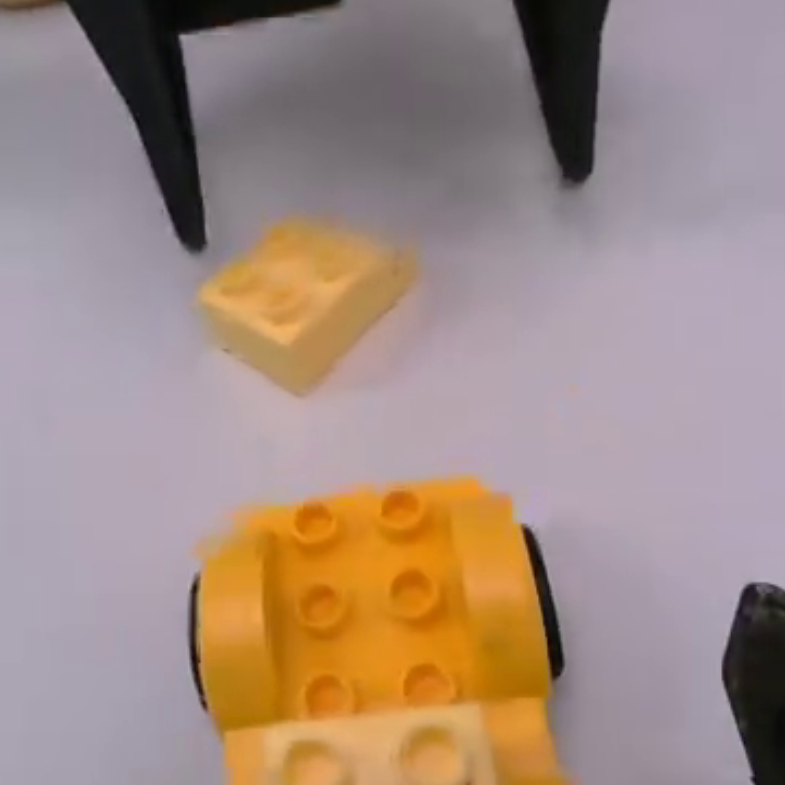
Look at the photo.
Starting from the pale yellow block seen at 406,773, which way in the image do you go to reach the studded yellow block seen at 299,297: up or down?
up
Is the studded yellow block seen at 299,297 at a larger or smaller distance from the camera than the pale yellow block seen at 406,773? Say farther or closer.
farther
Which sideways direction should the gripper take to stay clear of the pale yellow block seen at 406,773?
left
